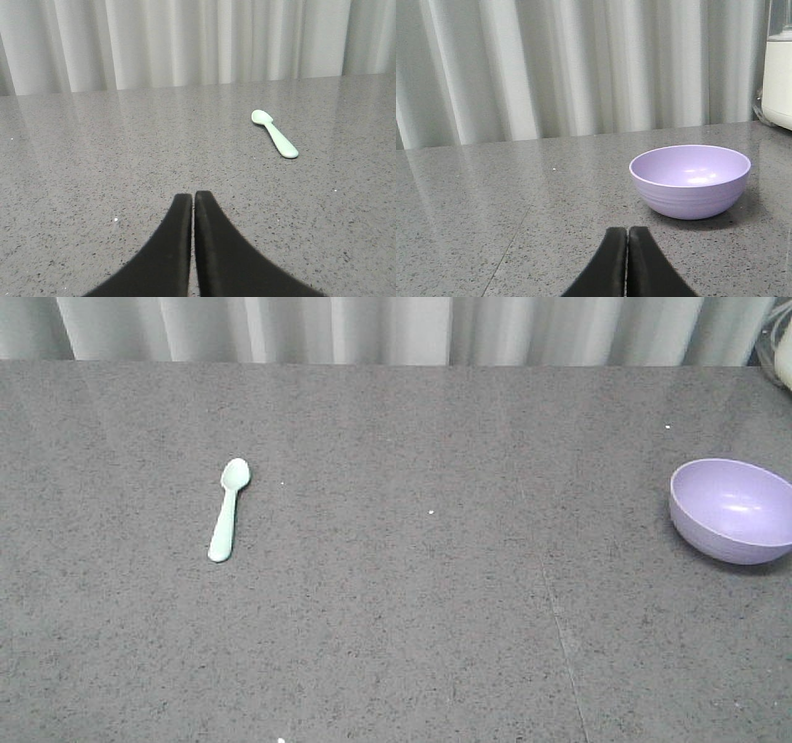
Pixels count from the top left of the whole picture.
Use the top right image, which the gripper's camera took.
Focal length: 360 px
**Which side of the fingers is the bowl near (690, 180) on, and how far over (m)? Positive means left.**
-0.083

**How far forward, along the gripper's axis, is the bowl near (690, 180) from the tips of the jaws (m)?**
0.323

